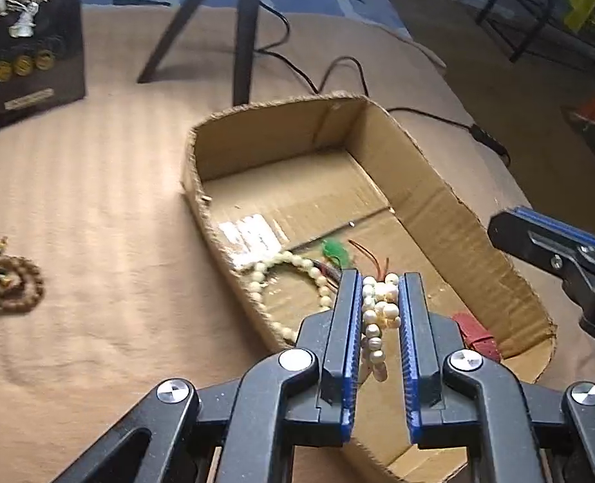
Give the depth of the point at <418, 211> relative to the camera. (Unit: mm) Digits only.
317
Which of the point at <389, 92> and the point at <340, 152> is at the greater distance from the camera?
point at <389, 92>
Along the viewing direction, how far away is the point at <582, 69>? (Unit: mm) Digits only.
1876
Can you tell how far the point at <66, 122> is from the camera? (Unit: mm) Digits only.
292
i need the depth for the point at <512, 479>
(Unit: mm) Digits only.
49
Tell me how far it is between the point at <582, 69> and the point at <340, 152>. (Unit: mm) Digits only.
2527
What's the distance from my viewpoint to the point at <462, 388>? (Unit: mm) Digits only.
76
